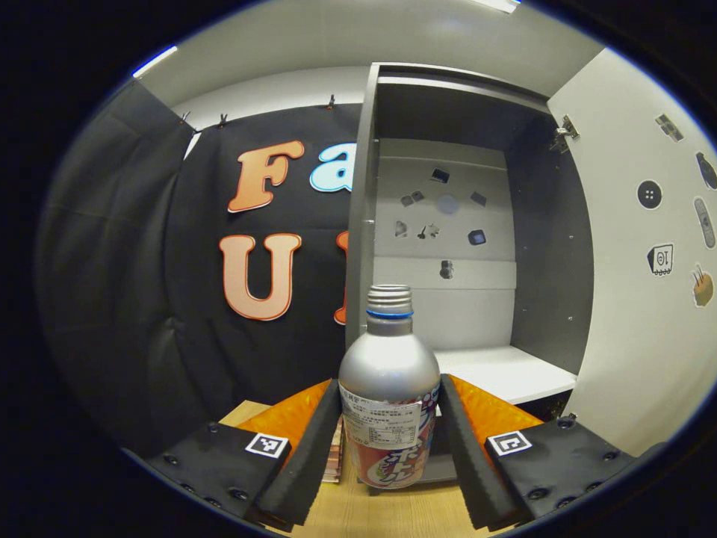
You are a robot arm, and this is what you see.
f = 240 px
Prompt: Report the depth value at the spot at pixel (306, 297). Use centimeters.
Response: Looks like 68.2 cm.

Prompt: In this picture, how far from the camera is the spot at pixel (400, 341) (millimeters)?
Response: 117 mm, roughly.

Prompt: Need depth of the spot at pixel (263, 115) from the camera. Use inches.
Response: About 30.8 in.

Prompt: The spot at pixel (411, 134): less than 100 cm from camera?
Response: yes

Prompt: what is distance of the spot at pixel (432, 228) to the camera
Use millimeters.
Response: Close to 555 mm.

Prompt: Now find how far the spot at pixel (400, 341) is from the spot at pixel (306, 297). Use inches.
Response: The distance is about 23.4 in.

